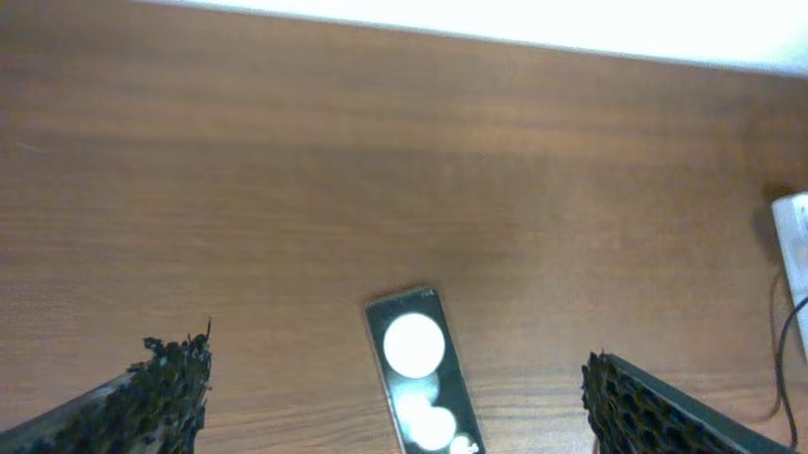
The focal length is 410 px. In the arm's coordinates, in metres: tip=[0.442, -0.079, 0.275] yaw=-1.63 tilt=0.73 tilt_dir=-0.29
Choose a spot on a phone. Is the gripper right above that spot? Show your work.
Phone: pixel (417, 355)
Spot straight below the gripper: (338, 342)
Offset right in the image ≈ 0.072 m
Offset up in the image ≈ -0.011 m
Image right, in the arm's axes = (cos(yaw), sin(yaw)) = (cos(-1.63), sin(-1.63)) = (-0.059, -0.998)
Image up, in the arm's axes = (-sin(yaw), cos(yaw)) = (0.998, -0.059)
Move = offset right × image right + offset up × image up = 0.072 × (-0.059, -0.998) + (-0.011) × (0.998, -0.059) = (-0.015, -0.071) m
New position = tip + move = (0.442, -0.079) + (-0.015, -0.071) = (0.427, -0.150) m
Distance to move = √((-0.015)² + (-0.071)²) = 0.073 m
Lined up (within 0.02 m)? 0.073 ≥ 0.02, so no
